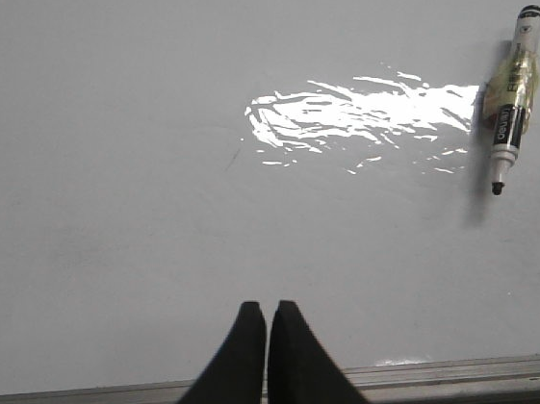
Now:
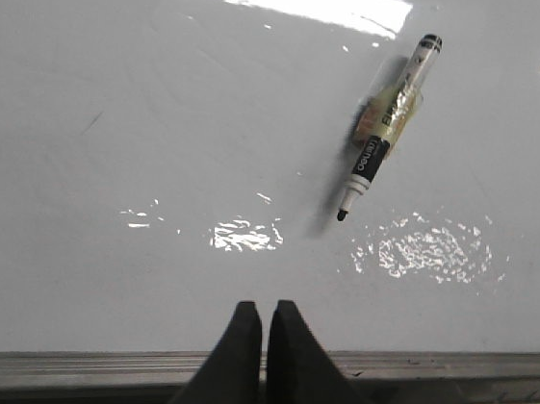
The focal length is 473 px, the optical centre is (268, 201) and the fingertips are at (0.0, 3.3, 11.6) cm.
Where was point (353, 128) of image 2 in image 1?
[479, 113]
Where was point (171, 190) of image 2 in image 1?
[313, 205]
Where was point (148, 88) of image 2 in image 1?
[274, 122]
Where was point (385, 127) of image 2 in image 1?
[513, 93]
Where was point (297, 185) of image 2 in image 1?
[439, 178]
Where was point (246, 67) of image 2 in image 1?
[355, 86]
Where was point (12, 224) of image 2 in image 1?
[180, 256]
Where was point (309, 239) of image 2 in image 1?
[469, 230]
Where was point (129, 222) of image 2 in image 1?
[282, 240]
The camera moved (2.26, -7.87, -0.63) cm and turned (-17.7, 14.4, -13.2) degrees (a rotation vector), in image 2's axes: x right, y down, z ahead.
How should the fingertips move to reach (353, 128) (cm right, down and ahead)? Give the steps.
Same point in image 1: (479, 113)
Lens distortion: small
Corrected for the turn = (479, 113) rotated by (17.7, -14.4, 13.2) degrees = (392, 3)
Shift in y = 3 − 128 = -125 px
Pixels from centre = 3 − 201 = -198 px
Depth = (focal length × move down − pixels from centre × move ahead) / shift = (473 × (-7.87) − (-198) × (-0.63)) / (-125) = (-3722.51 − 124.74) / (-125) = -3847.25 / (-125) = 30.8 cm
Right of the camera = (x − centre x) × depth / focal length = (353 − 268) × 30.8 / 473 = 5.5 cm
Down from the camera = (y − centre y) × depth / focal length = (128 − 201) × 30.8 / 473 = -4.8 cm
Offset = (right, down, depth) − fingertips = (5.5, -4.8, 30.8) − (0.0, 3.3, 11.6) = (5.5, -8.1, 19.2) cm
If I closed now, would that point be between the fingertips? no
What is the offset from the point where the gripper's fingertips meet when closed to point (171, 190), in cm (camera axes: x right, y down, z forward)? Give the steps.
Same point in image 1: (313, 205)
Lens distortion: small
Corrected for the turn = (313, 205) rotated by (17.7, -14.4, 13.2) degrees = (208, 51)
Shift in y = 51 − 190 = -139 px
Pixels from centre = 51 − 201 = -150 px
Depth = (focal length × move down − pixels from centre × move ahead) / shift = (473 × (-7.87) − (-150) × (-0.63)) / (-139) = (-3722.51 − 94.5) / (-139) = -3817.01 / (-139) = 27.5 cm
Right of the camera = (x − centre x) × depth / focal length = (171 − 268) × 27.5 / 473 = -5.6 cm
Down from the camera = (y − centre y) × depth / focal length = (190 − 201) × 27.5 / 473 = -0.6 cm
Offset = (right, down, depth) − fingertips = (-5.6, -0.6, 27.5) − (0.0, 3.3, 11.6) = (-5.6, -3.9, 15.9) cm
If I closed now, would that point be between the fingertips? no
